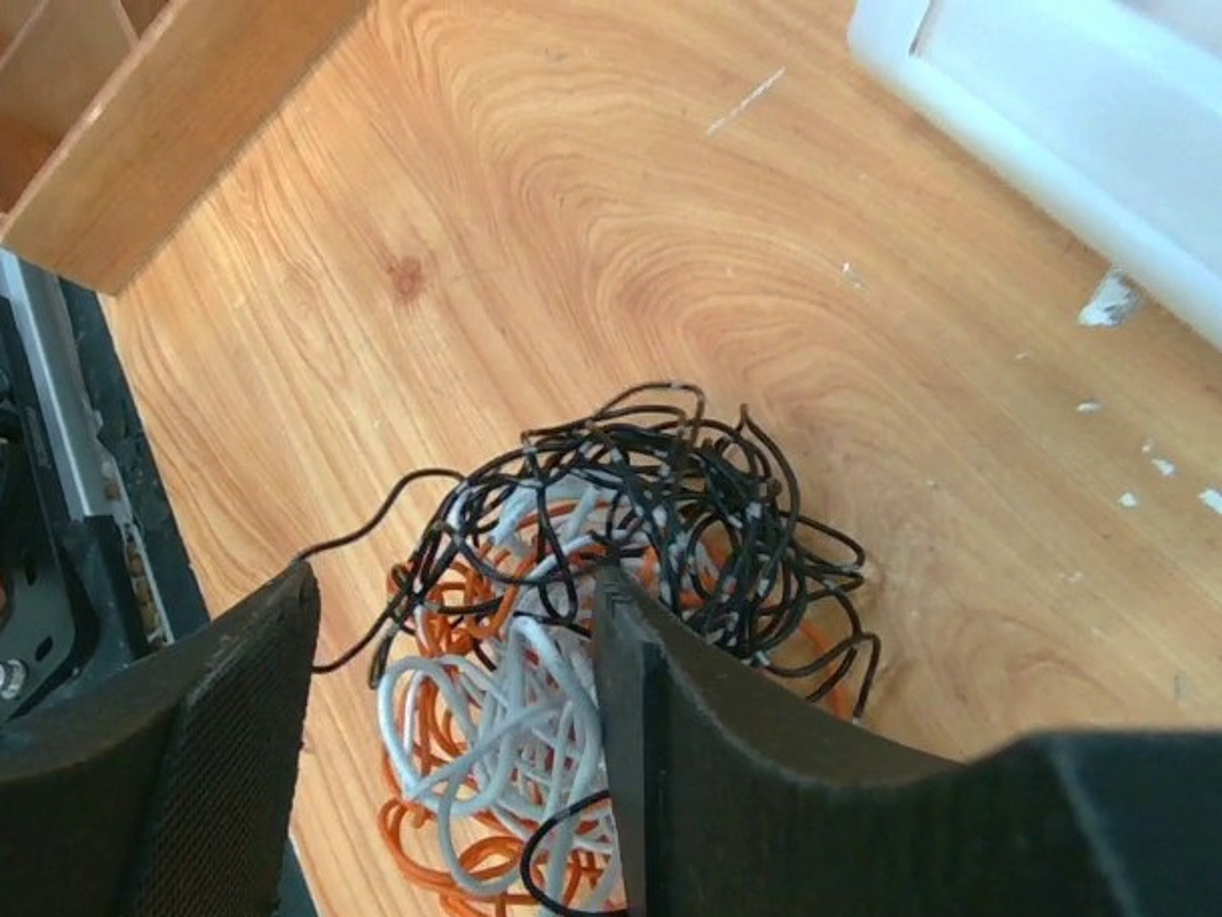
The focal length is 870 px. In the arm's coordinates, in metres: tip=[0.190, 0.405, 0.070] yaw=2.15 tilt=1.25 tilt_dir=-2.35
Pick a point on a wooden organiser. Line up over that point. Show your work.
Wooden organiser: at (125, 91)
Where the gripper would land: (511, 605)
Error right in the image ≈ -0.145 m
Error up in the image ≈ 0.183 m
Image right, in the arm's axes = (cos(yaw), sin(yaw)) = (cos(2.15), sin(2.15)) = (-0.547, 0.837)
Image up, in the arm's axes = (-sin(yaw), cos(yaw)) = (-0.837, -0.547)
Move = error right * image right + error up * image up = -0.145 * (-0.547, 0.837) + 0.183 * (-0.837, -0.547) = (-0.074, -0.221) m
New position = tip + move = (0.190, 0.405) + (-0.074, -0.221) = (0.116, 0.184) m
Length of the move = sqrt((-0.074)^2 + (-0.221)^2) = 0.233 m
Lined up to begin with (within 0.02 m)? 0.233 >= 0.02, so no
